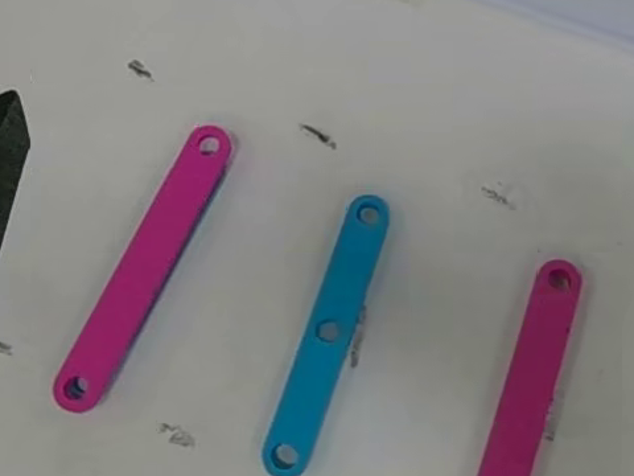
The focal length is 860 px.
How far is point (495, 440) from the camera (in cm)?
32.0
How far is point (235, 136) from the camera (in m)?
0.384
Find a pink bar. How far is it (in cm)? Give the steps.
Position in the image: (116, 319)
Opposite edges: (68, 410), (219, 127)
Size in the image = √((219 - 68)² + (410 - 127)²) = 321 px
True size ≈ 13.1 cm
Distance = focal length · true size / size in the image = 860 · 13.1 / 321 = 35.1 cm
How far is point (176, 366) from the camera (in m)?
0.349
